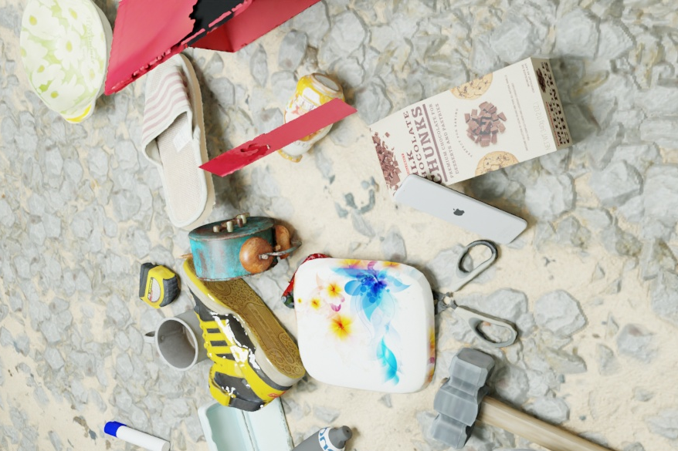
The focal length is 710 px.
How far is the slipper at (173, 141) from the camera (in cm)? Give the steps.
Edge pixels: (168, 59), (190, 229)
Physical size across the view ≈ 23.3 cm
Size in the image = √((190 − 168)² + (229 − 59)²) = 171 px
Depth = focal length × physical size ÷ size in the image = 710 × 23.3 ÷ 171 = 96.7 cm
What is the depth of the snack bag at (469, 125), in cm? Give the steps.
Edge pixels: (378, 159), (559, 98)
Physical size across the view ≈ 21.1 cm
Size in the image = √((559 − 378)² + (159 − 98)²) = 191 px
Depth = focal length × physical size ÷ size in the image = 710 × 21.1 ÷ 191 = 78.4 cm
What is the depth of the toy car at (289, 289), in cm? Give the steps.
Edge pixels: (320, 253), (284, 304)
Physical size across the view ≈ 8.5 cm
Size in the image = √((320 − 284)² + (304 − 253)²) = 62 px
Depth = focal length × physical size ÷ size in the image = 710 × 8.5 ÷ 62 = 97.3 cm
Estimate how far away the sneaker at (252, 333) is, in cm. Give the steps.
Edge pixels: (191, 257), (223, 405)
Physical size across the view ≈ 21.8 cm
Size in the image = √((223 − 191)² + (405 − 257)²) = 151 px
Depth = focal length × physical size ÷ size in the image = 710 × 21.8 ÷ 151 = 102.5 cm
